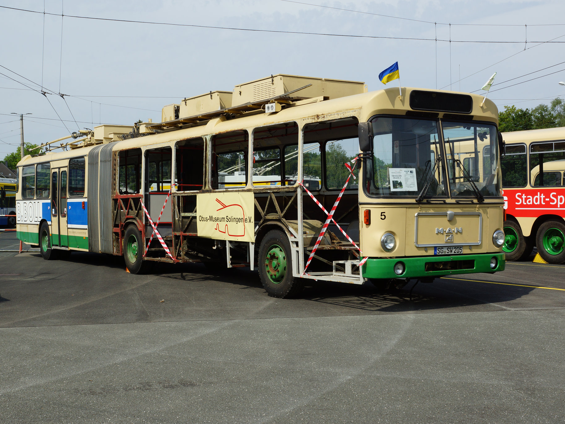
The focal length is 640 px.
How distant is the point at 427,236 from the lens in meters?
8.68

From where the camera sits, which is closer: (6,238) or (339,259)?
(339,259)

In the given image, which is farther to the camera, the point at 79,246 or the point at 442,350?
the point at 79,246

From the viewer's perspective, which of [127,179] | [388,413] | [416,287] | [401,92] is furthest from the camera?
[127,179]

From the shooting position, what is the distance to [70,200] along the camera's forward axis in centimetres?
1639

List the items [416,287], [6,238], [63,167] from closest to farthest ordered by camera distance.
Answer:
[416,287] < [63,167] < [6,238]

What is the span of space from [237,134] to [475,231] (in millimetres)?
4418

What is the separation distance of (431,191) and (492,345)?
2717 mm

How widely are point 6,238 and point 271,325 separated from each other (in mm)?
26783

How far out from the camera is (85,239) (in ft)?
51.3

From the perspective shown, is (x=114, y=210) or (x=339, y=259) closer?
(x=339, y=259)

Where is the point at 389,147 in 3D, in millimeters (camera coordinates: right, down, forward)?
(1436, -868, 8536)

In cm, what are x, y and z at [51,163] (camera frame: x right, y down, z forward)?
(-626, -131, 1734)

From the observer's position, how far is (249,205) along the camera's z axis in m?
10.4

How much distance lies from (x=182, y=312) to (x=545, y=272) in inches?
326

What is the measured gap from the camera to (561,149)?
15.2 meters

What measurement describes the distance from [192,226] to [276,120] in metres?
3.23

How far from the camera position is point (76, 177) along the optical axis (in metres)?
16.1

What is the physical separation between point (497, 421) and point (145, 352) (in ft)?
11.7

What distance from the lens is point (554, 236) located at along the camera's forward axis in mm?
15349

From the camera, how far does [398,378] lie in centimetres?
543

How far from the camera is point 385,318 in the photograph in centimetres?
825

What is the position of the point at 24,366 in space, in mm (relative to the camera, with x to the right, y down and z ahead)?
(-2406, 1437, 5964)
